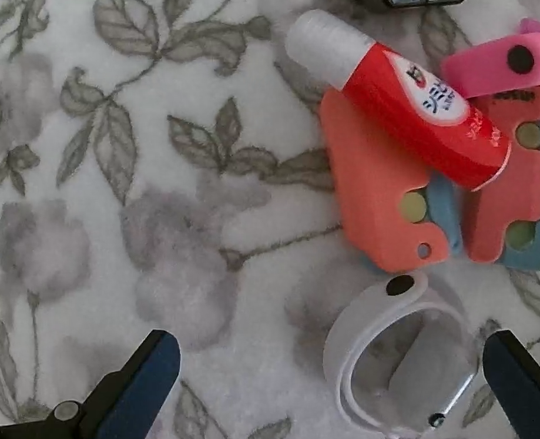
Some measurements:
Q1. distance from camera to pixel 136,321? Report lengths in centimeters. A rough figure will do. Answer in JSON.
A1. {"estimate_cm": 14}

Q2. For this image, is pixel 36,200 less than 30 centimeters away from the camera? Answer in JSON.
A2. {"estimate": true}

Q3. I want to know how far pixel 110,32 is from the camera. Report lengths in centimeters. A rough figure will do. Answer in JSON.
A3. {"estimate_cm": 14}

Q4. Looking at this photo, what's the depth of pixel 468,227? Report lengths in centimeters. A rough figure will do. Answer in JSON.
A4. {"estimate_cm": 12}

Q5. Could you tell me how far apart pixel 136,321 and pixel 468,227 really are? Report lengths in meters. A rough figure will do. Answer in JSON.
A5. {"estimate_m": 0.13}

